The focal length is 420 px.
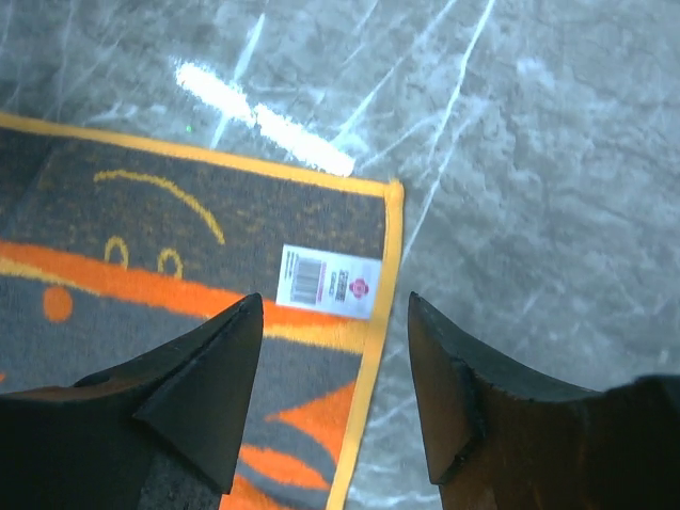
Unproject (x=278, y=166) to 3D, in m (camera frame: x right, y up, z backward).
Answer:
(-0.030, 0.043, -0.206)

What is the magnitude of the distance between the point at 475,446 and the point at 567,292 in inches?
6.12

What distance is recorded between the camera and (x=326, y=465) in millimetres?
224

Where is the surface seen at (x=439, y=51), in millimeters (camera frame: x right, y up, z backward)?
(45, 93, -189)

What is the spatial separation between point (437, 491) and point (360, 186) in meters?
0.138

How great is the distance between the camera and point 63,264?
0.227 metres

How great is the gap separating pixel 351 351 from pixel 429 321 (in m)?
0.107

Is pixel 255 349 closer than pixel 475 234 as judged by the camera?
Yes

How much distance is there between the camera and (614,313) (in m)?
0.195

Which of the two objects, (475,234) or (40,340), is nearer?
(475,234)

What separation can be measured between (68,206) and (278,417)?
0.516 ft

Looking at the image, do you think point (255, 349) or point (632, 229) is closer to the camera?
point (255, 349)

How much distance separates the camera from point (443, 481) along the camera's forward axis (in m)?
0.090

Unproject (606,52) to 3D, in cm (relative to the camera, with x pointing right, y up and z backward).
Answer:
(11.8, 8.9, -18.0)

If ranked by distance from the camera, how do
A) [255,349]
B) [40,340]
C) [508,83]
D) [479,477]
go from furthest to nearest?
1. [40,340]
2. [508,83]
3. [255,349]
4. [479,477]

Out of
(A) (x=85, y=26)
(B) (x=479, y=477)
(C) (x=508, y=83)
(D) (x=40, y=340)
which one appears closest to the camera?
(B) (x=479, y=477)

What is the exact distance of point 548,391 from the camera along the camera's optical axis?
0.066m

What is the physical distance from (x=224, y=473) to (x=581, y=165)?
18.8cm

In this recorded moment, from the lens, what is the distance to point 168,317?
0.734 feet

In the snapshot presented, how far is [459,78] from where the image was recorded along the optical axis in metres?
0.190

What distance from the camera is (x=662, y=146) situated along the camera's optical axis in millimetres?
183

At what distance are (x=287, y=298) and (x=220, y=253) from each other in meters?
0.041

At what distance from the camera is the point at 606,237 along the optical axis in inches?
7.51
